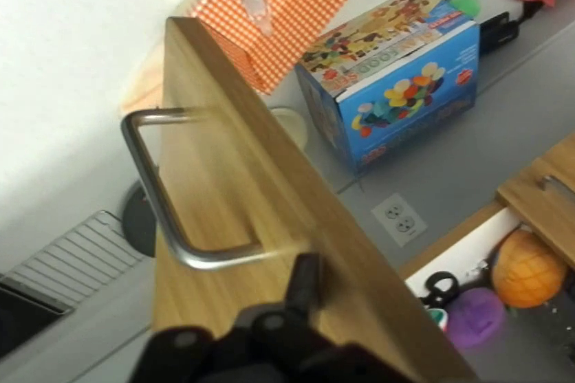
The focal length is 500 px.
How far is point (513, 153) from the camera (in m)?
1.010
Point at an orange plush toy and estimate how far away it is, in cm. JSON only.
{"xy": [527, 265], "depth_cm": 57.3}
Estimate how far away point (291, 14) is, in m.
0.820
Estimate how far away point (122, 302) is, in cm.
108.5
